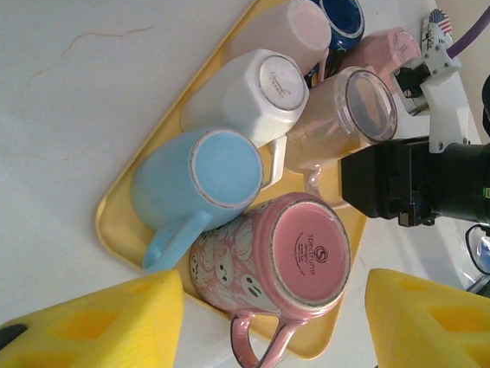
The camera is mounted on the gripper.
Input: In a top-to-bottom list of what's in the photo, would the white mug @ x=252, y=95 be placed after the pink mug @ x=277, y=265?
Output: No.
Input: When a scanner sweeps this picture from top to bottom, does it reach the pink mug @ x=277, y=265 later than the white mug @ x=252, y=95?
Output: Yes.
